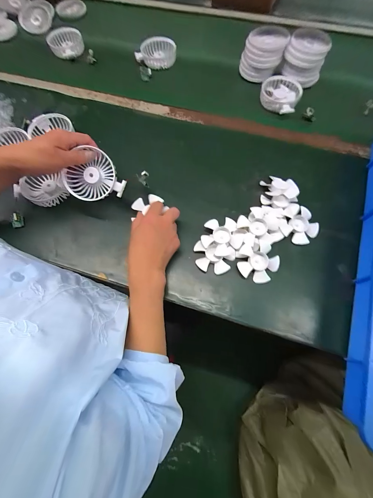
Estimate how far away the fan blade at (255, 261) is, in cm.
38.8
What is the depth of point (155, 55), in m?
0.576
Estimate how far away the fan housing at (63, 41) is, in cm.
62.2
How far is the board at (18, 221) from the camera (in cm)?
42.3
